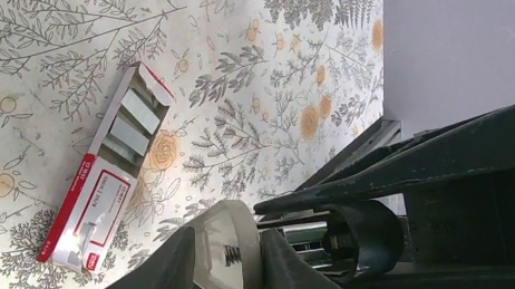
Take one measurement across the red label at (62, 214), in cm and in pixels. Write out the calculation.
True size ≈ 6.7 cm
Opposite edges: (41, 261), (91, 154)
Size in pixels = √((91 − 41)² + (261 − 154)²) = 118 px
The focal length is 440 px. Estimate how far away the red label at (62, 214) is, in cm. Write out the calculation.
Depth = focal length × true size ÷ size in pixels = 440 × 6.7 ÷ 118 = 25.0 cm
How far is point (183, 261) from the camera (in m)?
0.119
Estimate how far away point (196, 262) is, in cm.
15.7
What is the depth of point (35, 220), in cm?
24.4
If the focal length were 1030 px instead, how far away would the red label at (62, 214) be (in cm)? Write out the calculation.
Depth = focal length × true size ÷ size in pixels = 1030 × 6.7 ÷ 118 = 58.5 cm
